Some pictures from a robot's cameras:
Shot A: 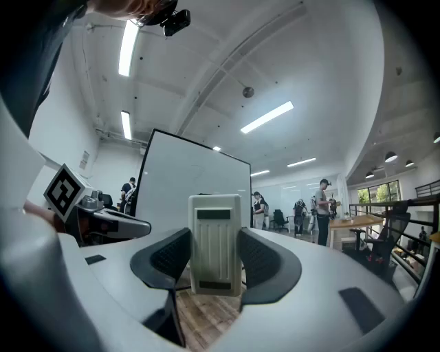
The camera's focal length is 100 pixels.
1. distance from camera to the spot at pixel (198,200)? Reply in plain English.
Maybe 0.103 m.
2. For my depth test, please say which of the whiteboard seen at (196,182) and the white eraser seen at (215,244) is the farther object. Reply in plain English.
The whiteboard is farther.
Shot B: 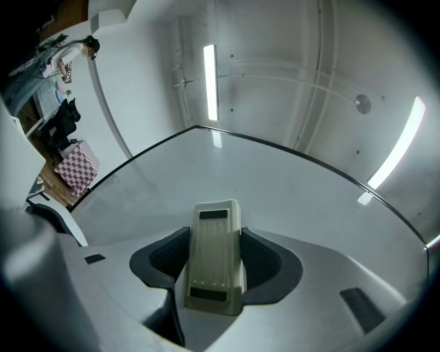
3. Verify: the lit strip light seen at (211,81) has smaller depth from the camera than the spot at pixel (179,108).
yes
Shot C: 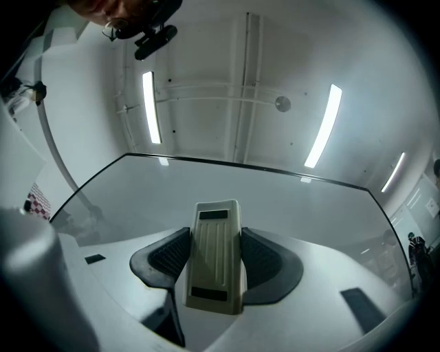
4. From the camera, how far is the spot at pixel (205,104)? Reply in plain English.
Around 1.610 m.
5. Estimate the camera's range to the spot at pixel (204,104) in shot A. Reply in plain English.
2.285 m or so.
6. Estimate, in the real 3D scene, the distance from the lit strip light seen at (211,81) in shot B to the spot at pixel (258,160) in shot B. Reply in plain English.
They're about 1.663 m apart.
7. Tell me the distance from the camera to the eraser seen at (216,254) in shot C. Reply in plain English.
0.091 m.
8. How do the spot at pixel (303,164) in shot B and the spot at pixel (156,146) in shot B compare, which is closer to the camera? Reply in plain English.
It's the spot at pixel (303,164) in shot B.
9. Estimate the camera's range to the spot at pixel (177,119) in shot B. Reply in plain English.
About 2.387 m.
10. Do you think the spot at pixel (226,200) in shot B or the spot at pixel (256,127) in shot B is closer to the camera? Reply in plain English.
The spot at pixel (226,200) in shot B is nearer.
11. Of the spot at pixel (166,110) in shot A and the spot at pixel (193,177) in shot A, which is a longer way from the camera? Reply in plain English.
The spot at pixel (166,110) in shot A is more distant.
